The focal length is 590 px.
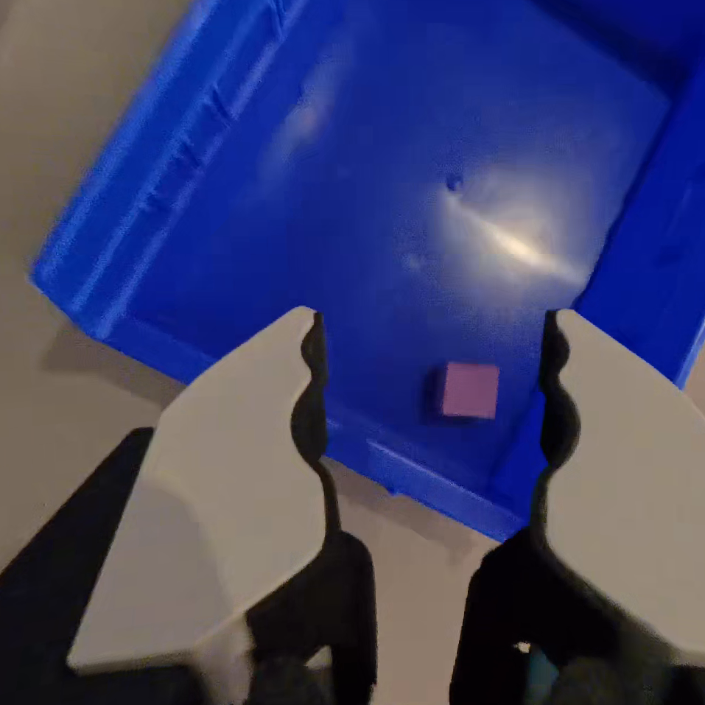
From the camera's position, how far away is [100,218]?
0.217m

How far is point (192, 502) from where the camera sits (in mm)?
83

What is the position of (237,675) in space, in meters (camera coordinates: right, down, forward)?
(-0.012, 0.035, 0.067)

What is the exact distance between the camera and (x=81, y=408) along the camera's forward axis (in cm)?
30.3

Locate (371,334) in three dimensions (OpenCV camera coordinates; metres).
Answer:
(0.012, -0.009, 0.306)

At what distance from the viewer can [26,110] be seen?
0.310 m

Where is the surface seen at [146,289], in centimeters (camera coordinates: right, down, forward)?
(-8.4, -2.6, 26.7)

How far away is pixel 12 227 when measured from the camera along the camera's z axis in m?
0.307

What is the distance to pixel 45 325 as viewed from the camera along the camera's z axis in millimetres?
305

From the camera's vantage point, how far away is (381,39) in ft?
1.029

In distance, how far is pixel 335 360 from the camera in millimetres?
305

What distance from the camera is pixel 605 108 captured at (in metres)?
0.314
